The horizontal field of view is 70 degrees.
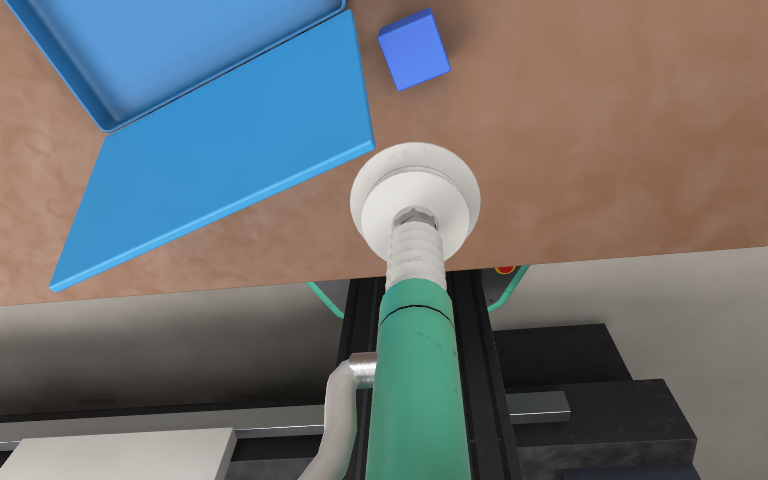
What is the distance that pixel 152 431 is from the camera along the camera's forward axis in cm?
122.9

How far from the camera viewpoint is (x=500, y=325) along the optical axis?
1611 mm

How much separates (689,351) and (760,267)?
1.035ft

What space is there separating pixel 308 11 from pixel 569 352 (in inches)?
49.29

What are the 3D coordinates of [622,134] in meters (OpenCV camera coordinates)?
(0.228, -0.101, 0.526)

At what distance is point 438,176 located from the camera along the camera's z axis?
170mm

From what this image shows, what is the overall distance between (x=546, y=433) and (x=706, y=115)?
0.808 meters

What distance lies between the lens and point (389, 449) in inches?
3.55

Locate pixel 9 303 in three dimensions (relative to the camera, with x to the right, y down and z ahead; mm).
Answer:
(-445, 75, 654)

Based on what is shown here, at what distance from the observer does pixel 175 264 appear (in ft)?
2.027

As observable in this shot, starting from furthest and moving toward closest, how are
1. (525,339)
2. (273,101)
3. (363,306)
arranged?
(525,339) > (363,306) > (273,101)

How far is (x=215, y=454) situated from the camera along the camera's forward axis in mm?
1113

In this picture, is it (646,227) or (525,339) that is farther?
(525,339)

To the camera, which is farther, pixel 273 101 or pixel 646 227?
pixel 646 227

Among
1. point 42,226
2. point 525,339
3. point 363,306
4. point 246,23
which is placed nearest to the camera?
point 246,23

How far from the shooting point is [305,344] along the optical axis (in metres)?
1.674

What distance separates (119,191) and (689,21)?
0.498m

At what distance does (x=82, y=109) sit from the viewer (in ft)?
1.753

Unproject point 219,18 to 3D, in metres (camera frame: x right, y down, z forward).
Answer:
(-0.145, -0.195, 0.486)

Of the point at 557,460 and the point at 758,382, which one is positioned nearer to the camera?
the point at 557,460

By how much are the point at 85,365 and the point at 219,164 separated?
165.6cm

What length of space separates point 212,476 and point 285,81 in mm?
902

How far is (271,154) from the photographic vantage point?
37.0cm
